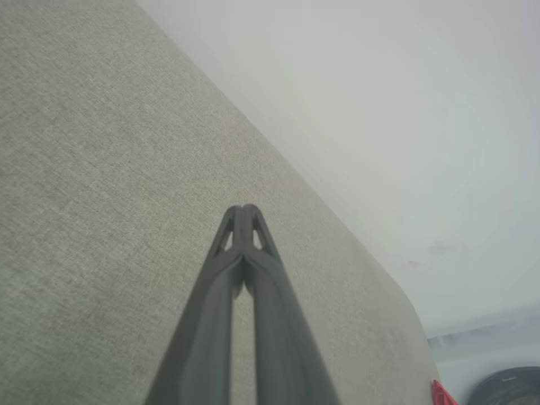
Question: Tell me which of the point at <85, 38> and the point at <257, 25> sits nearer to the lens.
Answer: point at <85, 38>

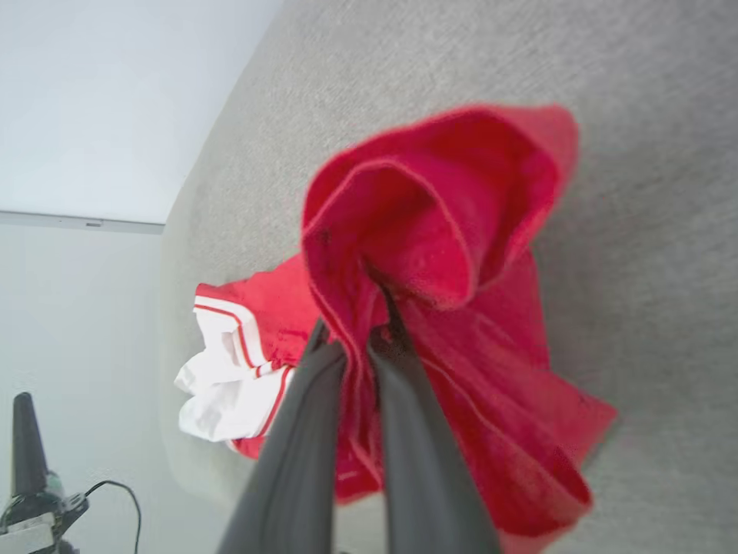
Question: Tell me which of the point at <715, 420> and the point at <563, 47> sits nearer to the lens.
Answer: point at <715, 420>

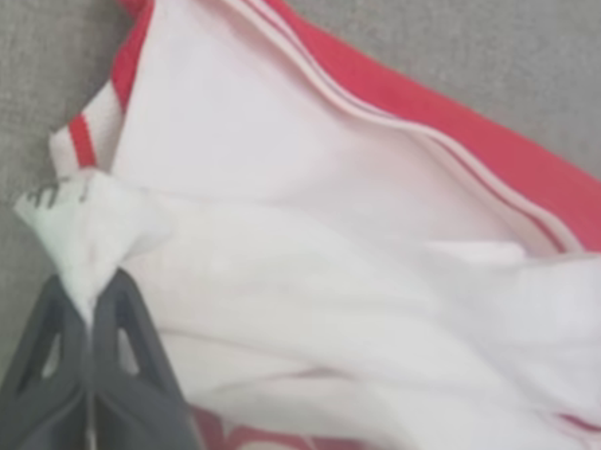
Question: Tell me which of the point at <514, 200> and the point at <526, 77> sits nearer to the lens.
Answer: point at <514, 200>

